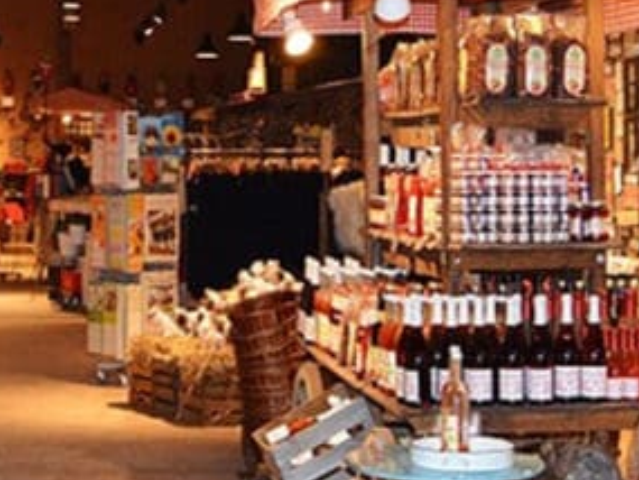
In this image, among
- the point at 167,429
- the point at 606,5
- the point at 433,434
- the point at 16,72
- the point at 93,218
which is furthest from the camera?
the point at 16,72

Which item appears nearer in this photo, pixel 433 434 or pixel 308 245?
pixel 433 434

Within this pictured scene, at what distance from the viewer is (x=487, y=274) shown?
7.60 metres

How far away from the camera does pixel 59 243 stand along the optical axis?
18982mm

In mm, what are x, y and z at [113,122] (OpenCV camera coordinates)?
(-1208, -690, 13315)

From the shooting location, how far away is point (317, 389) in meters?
8.18

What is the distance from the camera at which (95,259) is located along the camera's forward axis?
1332 cm

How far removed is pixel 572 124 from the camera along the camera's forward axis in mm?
7449

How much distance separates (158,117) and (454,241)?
21.9ft

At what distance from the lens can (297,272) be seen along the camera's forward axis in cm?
1321

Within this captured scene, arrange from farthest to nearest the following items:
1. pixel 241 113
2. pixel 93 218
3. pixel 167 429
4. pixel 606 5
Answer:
1. pixel 241 113
2. pixel 93 218
3. pixel 167 429
4. pixel 606 5

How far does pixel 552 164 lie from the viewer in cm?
725

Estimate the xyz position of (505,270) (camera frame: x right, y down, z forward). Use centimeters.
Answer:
(59, 10, 728)

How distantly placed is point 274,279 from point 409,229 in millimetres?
2822

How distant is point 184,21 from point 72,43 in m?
1.56

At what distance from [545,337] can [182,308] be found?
599 cm

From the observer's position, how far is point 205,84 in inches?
1183

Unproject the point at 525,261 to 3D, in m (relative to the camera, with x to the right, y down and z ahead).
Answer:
(0.64, 0.07, 7.19)

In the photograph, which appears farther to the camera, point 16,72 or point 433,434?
point 16,72

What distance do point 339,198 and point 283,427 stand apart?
4944 millimetres

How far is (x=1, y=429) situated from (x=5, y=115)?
18699 millimetres

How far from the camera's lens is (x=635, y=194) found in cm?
1280

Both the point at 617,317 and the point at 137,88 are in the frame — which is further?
the point at 137,88
